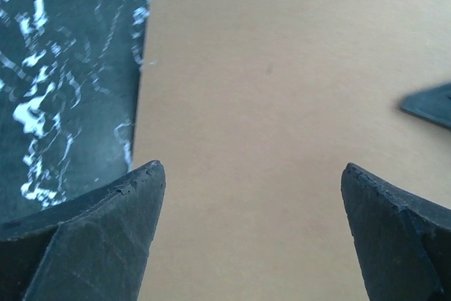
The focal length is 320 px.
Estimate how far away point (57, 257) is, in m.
0.069
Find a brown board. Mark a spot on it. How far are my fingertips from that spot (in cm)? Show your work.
Where the fingertips would meet: pixel (252, 166), depth ~ 14.9 cm
Brown board: pixel (291, 49), depth ~ 28.8 cm
Ahead = object depth - fingertip depth = 28.8 - 14.9 = 13.9 cm
Right of the fingertips ~ 3.4 cm
Down from the fingertips ~ -9.1 cm
Distance = sqrt(ahead**2 + right**2 + down**2) = sqrt(13.9**2 + 3.4**2 + (-9.1)**2) = 17.0 cm
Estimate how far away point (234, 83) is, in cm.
30.0
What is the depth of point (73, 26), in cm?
35.9
